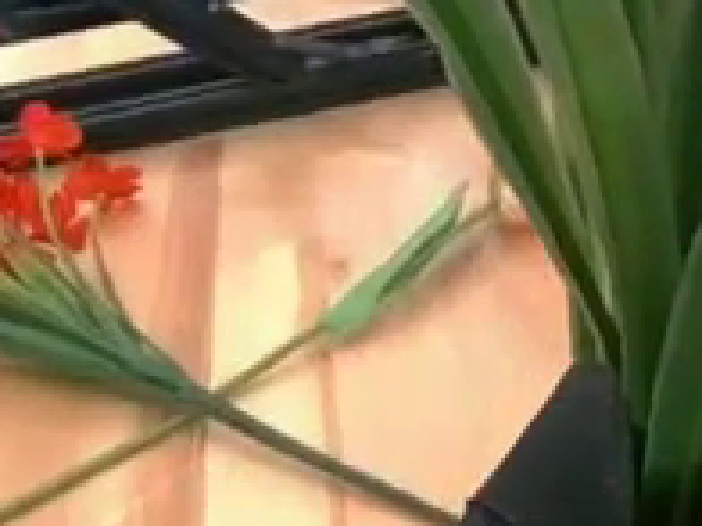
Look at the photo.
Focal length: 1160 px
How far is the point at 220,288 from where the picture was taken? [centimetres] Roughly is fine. It's about 51 centimetres away.
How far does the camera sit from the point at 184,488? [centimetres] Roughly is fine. Roughly 41 centimetres.
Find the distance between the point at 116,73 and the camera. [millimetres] The camera is 677 millimetres from the point at 116,73.
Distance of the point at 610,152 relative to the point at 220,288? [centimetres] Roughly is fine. They're about 42 centimetres apart.
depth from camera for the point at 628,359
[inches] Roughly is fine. Roughly 4 inches.
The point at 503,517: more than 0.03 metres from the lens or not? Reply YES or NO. YES
